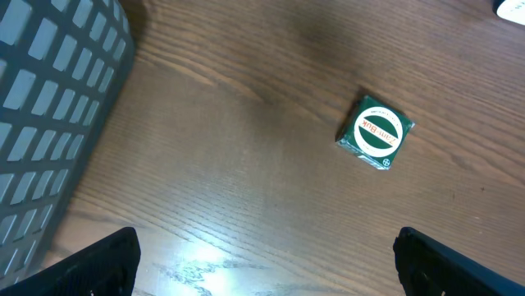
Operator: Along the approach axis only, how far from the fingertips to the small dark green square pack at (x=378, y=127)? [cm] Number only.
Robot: 20.8
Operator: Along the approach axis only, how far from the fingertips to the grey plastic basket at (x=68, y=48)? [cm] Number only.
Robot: 14.0
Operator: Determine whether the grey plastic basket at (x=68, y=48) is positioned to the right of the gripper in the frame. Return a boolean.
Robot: False
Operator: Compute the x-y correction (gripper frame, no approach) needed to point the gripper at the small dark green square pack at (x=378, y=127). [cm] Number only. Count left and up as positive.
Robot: [-12.9, -3.8]
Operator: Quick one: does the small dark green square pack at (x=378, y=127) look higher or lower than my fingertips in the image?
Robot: Higher
